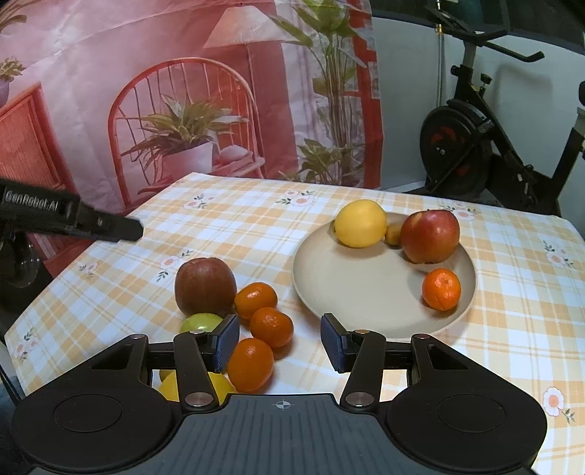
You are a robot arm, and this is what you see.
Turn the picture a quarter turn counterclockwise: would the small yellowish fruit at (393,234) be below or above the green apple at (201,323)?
above
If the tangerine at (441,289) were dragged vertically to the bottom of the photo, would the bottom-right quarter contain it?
yes
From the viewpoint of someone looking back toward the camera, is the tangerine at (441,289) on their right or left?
left
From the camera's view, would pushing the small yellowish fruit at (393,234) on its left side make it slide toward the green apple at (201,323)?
no
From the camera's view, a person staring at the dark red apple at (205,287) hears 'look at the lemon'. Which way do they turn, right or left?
right
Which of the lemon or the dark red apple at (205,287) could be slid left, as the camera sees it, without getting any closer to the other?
the dark red apple
